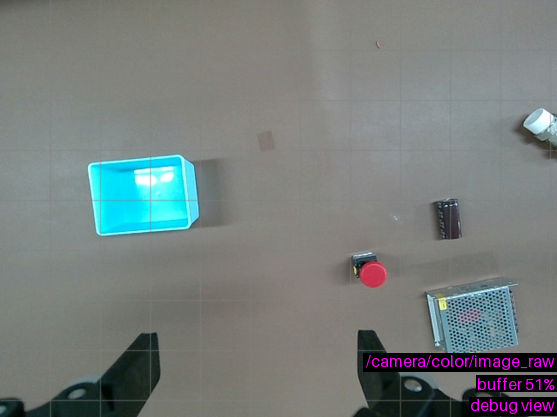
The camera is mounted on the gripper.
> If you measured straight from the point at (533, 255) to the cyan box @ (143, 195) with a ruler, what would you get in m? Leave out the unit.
0.652
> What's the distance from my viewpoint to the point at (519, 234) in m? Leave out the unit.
0.546
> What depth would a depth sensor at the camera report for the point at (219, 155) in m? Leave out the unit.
0.553
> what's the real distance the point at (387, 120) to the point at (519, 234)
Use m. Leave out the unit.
0.286
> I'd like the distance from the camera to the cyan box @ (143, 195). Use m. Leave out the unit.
0.564
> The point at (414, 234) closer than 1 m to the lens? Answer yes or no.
Yes
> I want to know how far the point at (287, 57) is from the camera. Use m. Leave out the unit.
0.535
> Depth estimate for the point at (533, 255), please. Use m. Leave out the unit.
0.548
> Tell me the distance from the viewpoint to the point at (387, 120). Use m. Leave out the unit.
0.538
